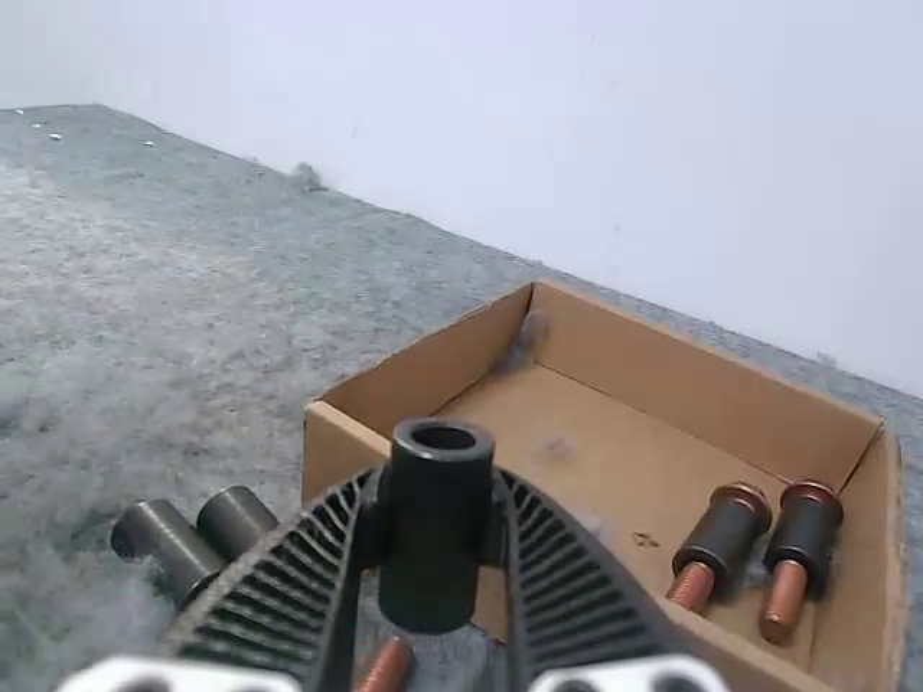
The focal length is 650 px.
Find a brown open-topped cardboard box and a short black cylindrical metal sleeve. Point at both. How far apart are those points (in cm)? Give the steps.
Brown open-topped cardboard box: at (390, 411), depth ≈ 23.1 cm
Short black cylindrical metal sleeve: at (434, 532), depth ≈ 11.1 cm
Difference in the image plane ≈ 2.5 cm
Depth difference = 23.1 - 11.1 = 12.0 cm
Straight-line distance = √(difference in the image plane² + depth difference²) = √(2.5² + 12.0²) = 12.3 cm
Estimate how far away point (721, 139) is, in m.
0.365
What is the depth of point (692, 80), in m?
0.361
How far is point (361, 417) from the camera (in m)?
0.215
